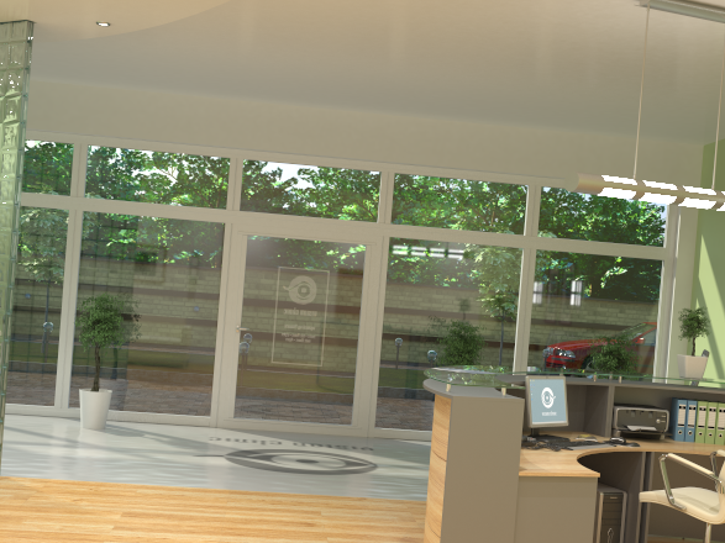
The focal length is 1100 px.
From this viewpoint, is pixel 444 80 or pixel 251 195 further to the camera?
pixel 251 195

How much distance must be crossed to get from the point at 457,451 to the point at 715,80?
16.3 ft

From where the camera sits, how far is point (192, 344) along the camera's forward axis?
38.6 ft

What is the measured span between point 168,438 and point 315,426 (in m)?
1.84

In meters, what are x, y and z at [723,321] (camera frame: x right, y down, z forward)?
(3.72, 0.52, 11.22)

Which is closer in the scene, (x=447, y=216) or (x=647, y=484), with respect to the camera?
(x=647, y=484)

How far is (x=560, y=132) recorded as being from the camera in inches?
474

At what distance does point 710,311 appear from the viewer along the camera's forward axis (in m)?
11.6

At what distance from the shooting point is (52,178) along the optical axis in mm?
11691

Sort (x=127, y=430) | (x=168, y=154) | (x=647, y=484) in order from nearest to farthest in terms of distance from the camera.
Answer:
(x=647, y=484) → (x=127, y=430) → (x=168, y=154)

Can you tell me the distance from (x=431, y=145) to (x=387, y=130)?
0.51 meters

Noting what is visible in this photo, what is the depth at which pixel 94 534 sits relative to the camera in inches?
253

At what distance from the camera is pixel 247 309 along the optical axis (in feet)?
38.8

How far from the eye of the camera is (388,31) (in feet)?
26.8

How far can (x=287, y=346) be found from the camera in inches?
467

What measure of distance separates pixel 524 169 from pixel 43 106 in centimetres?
514

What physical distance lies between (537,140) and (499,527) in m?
7.25

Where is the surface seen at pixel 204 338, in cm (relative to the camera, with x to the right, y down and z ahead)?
(-170, 73, 1179)

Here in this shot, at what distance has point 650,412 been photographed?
737 cm

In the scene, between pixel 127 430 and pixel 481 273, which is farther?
pixel 481 273

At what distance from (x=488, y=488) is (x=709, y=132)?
710 cm

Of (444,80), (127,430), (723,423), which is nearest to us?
(723,423)

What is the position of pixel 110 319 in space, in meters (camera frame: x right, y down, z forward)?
(-2.52, 0.48, 11.02)
